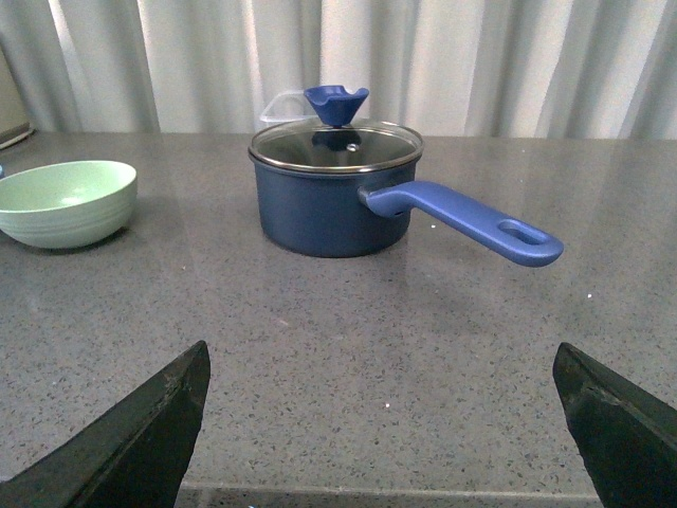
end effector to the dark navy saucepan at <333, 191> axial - 26.0 cm
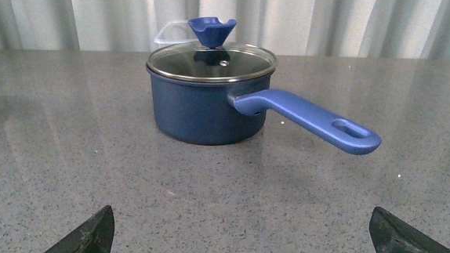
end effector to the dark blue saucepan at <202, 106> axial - 25.9 cm
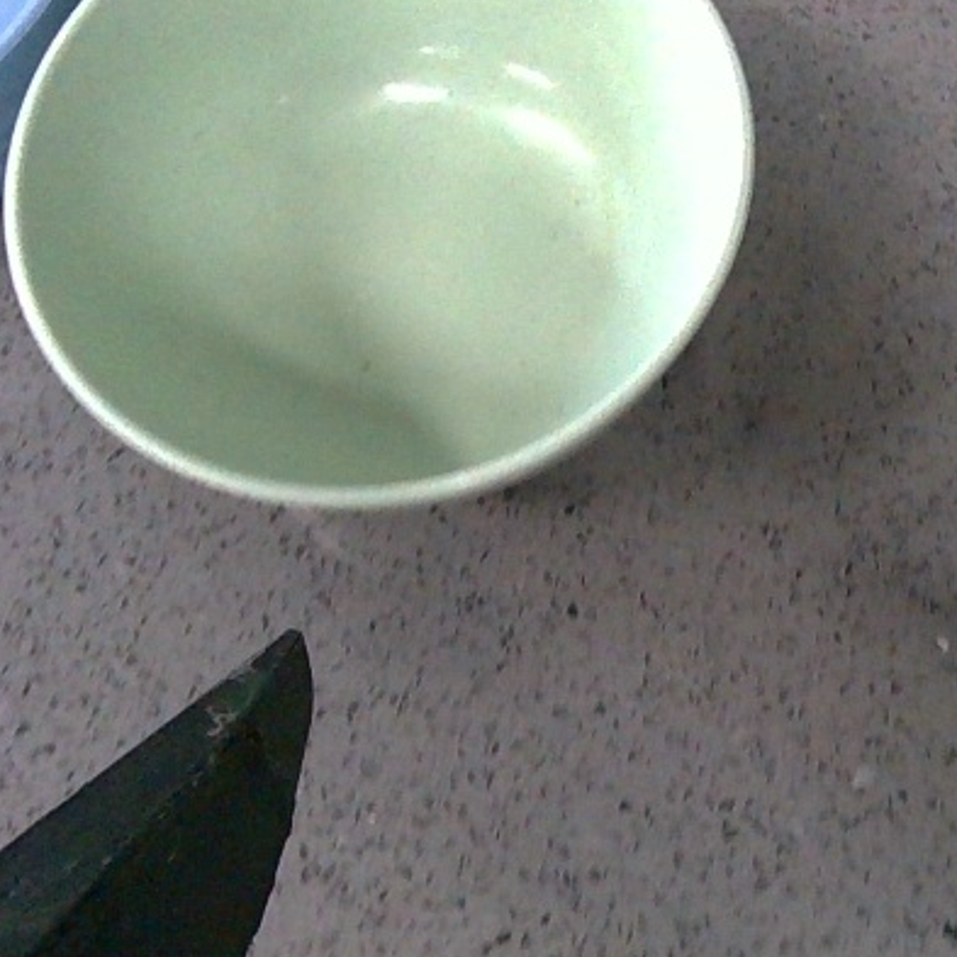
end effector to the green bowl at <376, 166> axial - 15.6 cm
